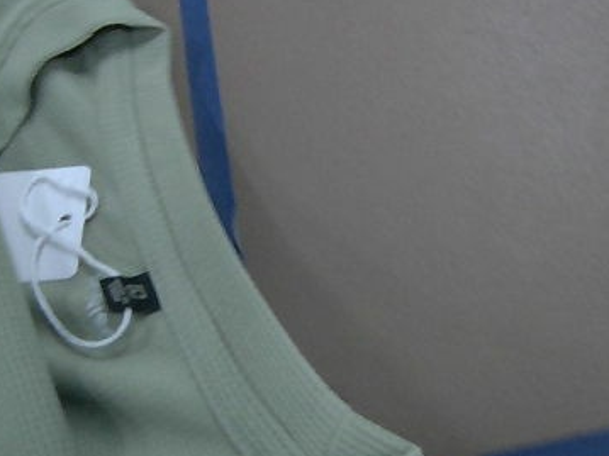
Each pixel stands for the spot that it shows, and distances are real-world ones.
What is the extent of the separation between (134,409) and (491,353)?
102mm

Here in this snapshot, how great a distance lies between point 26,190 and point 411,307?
12.7 cm

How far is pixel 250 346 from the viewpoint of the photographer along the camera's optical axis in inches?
8.89

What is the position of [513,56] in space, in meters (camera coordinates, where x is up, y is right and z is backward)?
(0.055, 0.067, -0.246)

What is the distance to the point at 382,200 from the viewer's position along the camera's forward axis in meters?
0.234

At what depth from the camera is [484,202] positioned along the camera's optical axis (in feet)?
0.746

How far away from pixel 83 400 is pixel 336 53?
0.134m

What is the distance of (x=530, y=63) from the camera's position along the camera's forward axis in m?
0.244

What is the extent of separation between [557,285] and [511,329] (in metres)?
0.018

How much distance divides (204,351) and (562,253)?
0.345 ft

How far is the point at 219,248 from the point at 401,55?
3.42 inches

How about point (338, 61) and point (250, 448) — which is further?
point (338, 61)

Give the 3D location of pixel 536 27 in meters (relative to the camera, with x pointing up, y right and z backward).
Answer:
(0.066, 0.076, -0.249)

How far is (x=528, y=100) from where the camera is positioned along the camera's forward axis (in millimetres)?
239

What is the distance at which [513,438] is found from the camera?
19.9 centimetres

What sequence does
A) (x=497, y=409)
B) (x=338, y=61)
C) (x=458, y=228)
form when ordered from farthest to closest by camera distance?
(x=338, y=61) > (x=458, y=228) > (x=497, y=409)

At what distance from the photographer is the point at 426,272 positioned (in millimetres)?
221

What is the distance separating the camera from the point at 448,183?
232 millimetres

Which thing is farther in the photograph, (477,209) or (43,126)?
(43,126)

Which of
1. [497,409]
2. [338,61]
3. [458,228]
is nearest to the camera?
[497,409]

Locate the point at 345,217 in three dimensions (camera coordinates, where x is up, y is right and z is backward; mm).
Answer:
(3, 12, -234)

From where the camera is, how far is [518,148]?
0.233 metres
